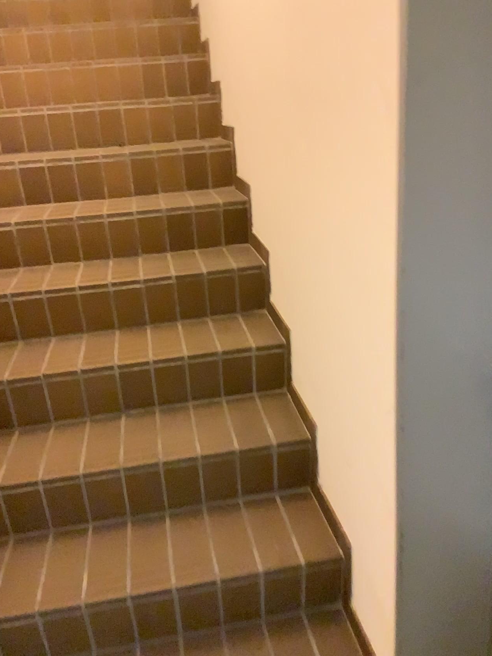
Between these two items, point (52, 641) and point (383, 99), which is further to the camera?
point (52, 641)

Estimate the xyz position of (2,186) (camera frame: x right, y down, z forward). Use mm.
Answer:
(-945, -548, 2400)

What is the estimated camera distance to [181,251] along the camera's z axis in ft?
7.53

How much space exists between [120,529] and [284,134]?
1.17 m

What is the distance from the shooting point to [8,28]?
3033 mm

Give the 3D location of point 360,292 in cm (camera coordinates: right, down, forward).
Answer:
(22, -7, 122)

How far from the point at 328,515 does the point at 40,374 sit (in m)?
0.93

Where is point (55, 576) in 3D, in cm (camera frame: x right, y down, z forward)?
(-47, 62, 156)

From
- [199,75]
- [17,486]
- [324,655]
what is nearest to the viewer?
[324,655]

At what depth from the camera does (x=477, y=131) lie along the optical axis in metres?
0.89

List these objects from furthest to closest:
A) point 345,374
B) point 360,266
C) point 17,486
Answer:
point 17,486 > point 345,374 > point 360,266

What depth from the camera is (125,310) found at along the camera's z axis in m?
2.07

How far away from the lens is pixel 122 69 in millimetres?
2940

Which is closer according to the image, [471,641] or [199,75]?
[471,641]

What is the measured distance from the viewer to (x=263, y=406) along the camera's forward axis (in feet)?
6.38

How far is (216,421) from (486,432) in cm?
98

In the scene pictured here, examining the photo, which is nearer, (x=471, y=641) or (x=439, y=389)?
(x=439, y=389)

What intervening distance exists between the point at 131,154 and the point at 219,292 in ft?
2.72

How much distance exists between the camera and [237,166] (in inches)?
96.5

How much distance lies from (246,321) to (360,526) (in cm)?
86

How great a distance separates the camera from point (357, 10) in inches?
41.0

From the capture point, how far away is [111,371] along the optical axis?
1.86m

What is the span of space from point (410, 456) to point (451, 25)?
0.67m
